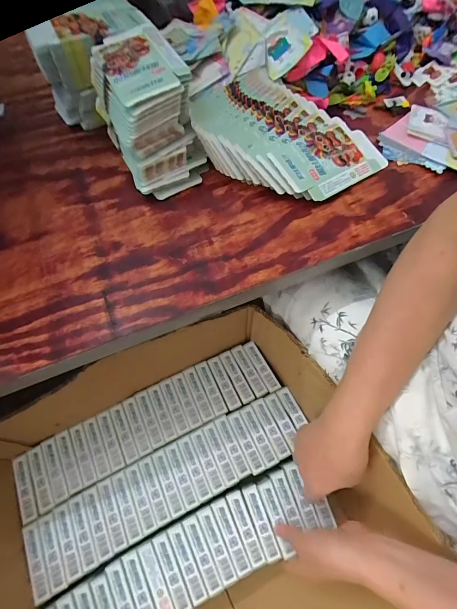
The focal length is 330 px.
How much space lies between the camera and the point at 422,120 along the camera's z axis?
0.450 metres

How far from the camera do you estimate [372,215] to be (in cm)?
38.8

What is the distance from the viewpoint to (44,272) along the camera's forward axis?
0.363 meters

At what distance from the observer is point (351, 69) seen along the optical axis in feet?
1.577

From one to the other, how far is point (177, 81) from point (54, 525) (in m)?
0.571

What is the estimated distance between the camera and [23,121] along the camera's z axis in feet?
1.632

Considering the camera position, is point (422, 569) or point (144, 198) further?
point (144, 198)

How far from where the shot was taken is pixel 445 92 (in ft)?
1.590

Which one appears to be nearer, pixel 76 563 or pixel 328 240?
pixel 328 240

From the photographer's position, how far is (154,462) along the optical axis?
48.1cm

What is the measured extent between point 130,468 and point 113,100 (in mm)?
473

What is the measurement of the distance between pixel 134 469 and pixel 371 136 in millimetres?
571

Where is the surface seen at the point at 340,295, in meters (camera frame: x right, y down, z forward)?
(0.142, -0.011, 0.414)

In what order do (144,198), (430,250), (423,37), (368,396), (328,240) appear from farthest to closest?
(423,37) → (144,198) → (328,240) → (368,396) → (430,250)

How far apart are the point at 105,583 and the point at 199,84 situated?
2.160ft

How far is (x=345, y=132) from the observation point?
42.2 centimetres

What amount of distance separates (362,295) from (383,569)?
0.285 metres

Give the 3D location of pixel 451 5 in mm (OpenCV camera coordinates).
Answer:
(350, -469, 515)

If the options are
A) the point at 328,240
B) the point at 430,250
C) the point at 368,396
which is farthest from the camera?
the point at 328,240

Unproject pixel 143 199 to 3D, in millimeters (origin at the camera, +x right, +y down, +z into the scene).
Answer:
(-105, -131, 408)

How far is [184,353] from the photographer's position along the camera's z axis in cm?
53.2

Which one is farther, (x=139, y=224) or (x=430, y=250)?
(x=139, y=224)

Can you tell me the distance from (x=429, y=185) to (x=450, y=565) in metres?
0.407
